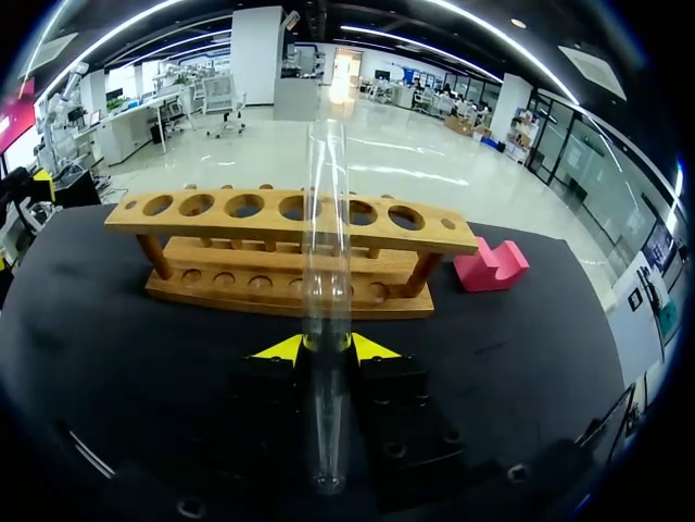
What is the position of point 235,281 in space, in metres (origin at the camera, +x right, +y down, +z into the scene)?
(-0.075, 0.021, 0.163)

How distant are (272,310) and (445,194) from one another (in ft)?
8.092

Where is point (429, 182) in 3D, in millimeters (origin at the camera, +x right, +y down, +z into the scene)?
(1063, -788, 2315)

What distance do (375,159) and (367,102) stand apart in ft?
12.150

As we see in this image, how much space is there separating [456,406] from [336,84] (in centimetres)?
663.7

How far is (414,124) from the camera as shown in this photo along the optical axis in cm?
411.3

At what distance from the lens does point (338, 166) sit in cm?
10.7

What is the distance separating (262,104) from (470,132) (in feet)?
16.897

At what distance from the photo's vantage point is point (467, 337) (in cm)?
16.4

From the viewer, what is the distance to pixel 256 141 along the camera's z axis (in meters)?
2.451

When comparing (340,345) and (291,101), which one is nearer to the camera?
(340,345)

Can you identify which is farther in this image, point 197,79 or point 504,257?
point 197,79

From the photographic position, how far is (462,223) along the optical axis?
0.427ft

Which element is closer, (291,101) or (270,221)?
(270,221)

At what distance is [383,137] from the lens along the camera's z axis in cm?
312.0

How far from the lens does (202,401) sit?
0.106 meters

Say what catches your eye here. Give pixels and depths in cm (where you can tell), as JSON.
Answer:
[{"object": "pink block", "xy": [492, 264], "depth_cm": 17.6}, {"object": "clear glass test tube", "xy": [325, 239]}, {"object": "wooden rack", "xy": [293, 212]}]

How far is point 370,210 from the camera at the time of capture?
0.125 m
